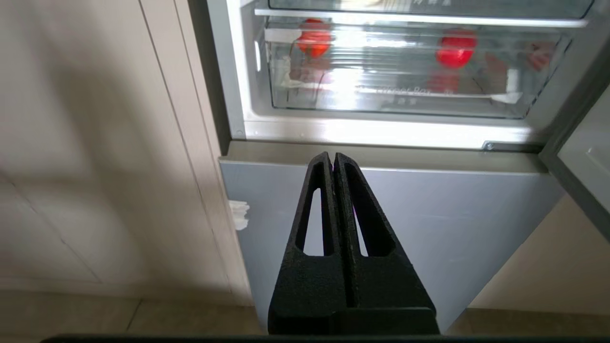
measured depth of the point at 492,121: 554 millimetres
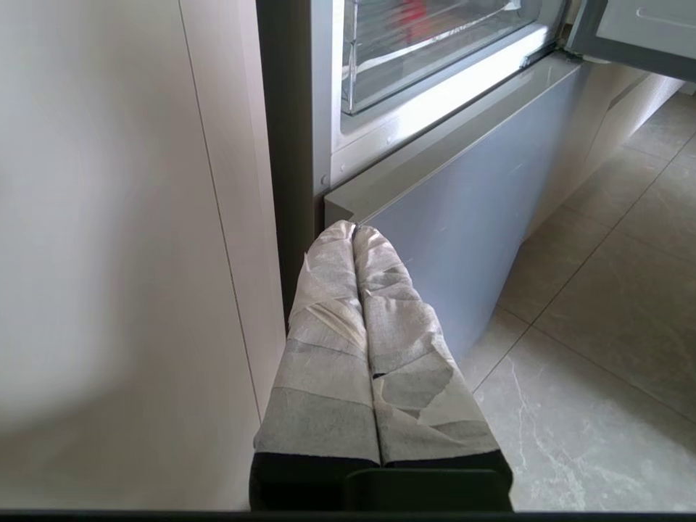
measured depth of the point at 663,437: 1176 millimetres
